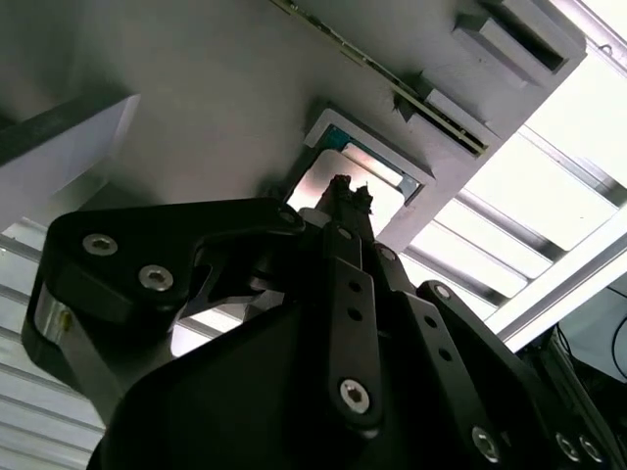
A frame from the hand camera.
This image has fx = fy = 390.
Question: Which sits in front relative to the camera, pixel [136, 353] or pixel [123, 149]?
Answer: Pixel [136, 353]

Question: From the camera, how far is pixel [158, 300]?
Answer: 2.8 in

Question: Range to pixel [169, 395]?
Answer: 2.2 in

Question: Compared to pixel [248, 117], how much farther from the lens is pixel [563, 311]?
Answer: 2.4 in

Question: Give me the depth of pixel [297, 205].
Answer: 6.8 in

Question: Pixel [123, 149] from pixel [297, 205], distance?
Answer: 3.3 in

